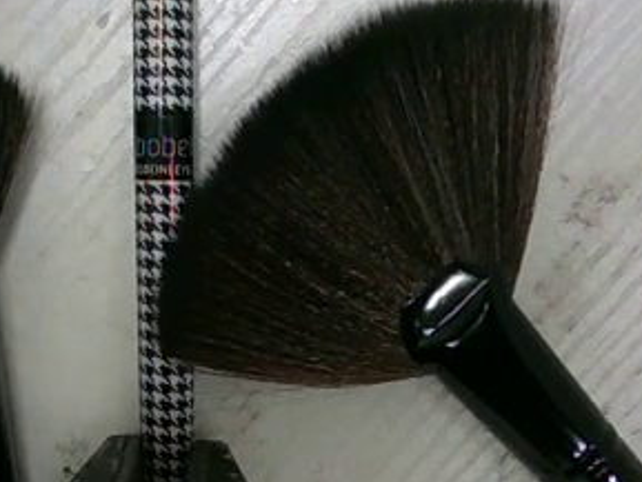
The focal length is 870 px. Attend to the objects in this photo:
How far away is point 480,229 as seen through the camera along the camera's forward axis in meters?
0.140

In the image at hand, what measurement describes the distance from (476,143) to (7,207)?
0.251ft

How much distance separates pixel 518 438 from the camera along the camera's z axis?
144 millimetres

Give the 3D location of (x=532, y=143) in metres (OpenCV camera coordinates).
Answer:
(0.032, -0.015, 0.142)

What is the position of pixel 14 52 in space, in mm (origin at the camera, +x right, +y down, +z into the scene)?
(-50, -31, 142)

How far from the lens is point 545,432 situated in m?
0.142

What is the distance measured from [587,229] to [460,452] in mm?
42

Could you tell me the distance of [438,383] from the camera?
15.0 cm

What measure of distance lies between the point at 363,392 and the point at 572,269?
0.130 ft

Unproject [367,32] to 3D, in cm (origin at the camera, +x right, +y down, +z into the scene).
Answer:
(0.7, -3.2, 14.1)

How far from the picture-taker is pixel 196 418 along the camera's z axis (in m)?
0.148

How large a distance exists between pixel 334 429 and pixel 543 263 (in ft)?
0.146

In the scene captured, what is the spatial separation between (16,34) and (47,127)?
1.6 centimetres

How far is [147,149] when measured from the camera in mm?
140

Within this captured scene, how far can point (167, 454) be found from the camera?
14.2 cm

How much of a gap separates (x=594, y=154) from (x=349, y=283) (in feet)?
0.149

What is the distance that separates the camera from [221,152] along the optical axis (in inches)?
5.45

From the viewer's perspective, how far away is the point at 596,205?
0.149m
